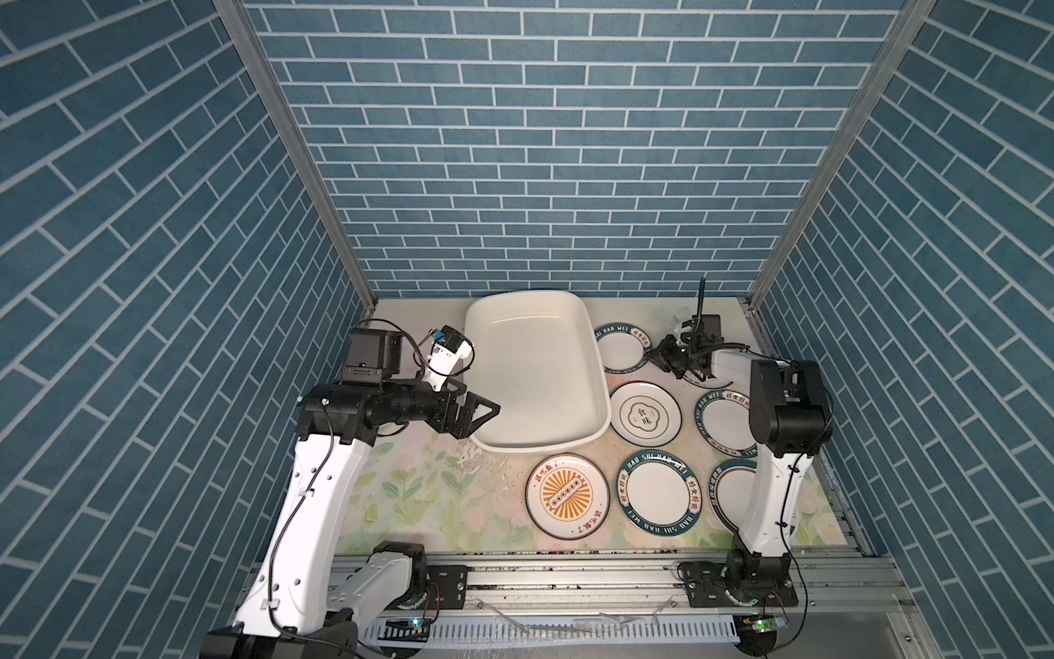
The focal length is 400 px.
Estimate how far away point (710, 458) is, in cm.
92.3
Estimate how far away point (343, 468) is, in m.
0.425
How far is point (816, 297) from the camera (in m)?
0.996
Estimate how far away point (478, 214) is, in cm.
104.7
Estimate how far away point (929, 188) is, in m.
0.702
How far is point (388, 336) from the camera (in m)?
0.536
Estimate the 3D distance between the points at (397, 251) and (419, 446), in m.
0.547
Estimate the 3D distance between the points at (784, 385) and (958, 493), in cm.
34.3
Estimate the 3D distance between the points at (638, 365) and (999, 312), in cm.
63.5
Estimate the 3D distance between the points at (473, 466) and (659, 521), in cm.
41.0
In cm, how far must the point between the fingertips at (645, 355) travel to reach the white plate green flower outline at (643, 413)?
16.3
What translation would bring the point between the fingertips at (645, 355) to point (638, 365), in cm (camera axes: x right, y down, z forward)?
-2.4, 2.6, -2.2
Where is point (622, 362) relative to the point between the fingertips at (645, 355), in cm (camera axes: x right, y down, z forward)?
-5.9, 2.0, 1.1
